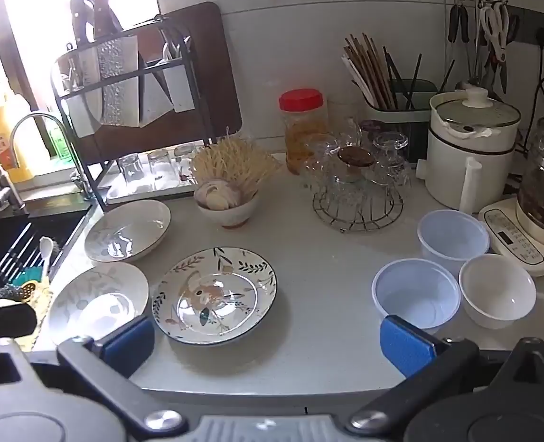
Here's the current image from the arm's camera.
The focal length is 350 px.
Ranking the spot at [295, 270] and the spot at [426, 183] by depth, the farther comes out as the spot at [426, 183].
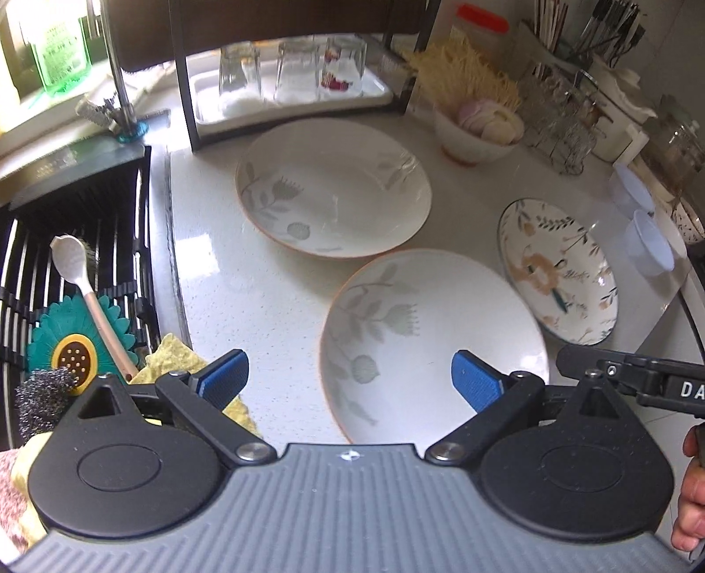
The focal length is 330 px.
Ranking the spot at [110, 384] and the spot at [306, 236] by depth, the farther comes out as the spot at [306, 236].
